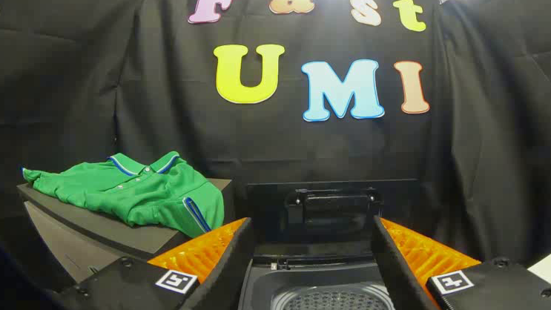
the depth at the spot at pixel (377,10)? A rough figure will do. Reply in plain English.
It's roughly 96 cm from the lens.
Tell me which of the spot at pixel (426,101) and the spot at pixel (278,304) is more distant from the lens. Reply in plain English.
It's the spot at pixel (426,101).
Find the difference in distance from the camera, the spot at pixel (142,29) versus the spot at pixel (423,247). A rough figure will do. Reply in plain English.
The spot at pixel (142,29) is 85 cm farther back.
For the log: distance between the spot at pixel (426,101) and the spot at pixel (262,121)? A rough figure will do. Reply in plain English.
It comes to 78 cm.
quick q: the spot at pixel (262,121) under 60 cm from the cam? (yes/no)
no
Less than 50 cm between the lens and the spot at pixel (268,74)? (yes/no)
no
What distance separates the spot at pixel (377,10) from the spot at pixel (423,247)? A rough figure will do. Reply in plain English.
~133 cm
